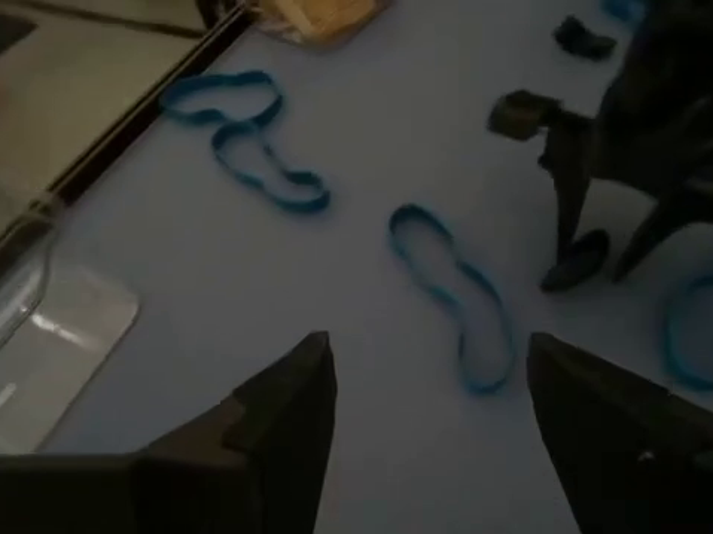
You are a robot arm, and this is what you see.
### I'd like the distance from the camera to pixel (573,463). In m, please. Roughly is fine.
0.08 m

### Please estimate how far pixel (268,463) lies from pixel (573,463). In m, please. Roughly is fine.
0.05 m

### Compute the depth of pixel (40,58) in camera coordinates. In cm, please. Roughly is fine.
251 cm

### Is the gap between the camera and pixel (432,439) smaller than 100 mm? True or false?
false

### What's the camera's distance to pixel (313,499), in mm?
89 mm

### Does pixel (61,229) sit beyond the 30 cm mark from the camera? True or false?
true

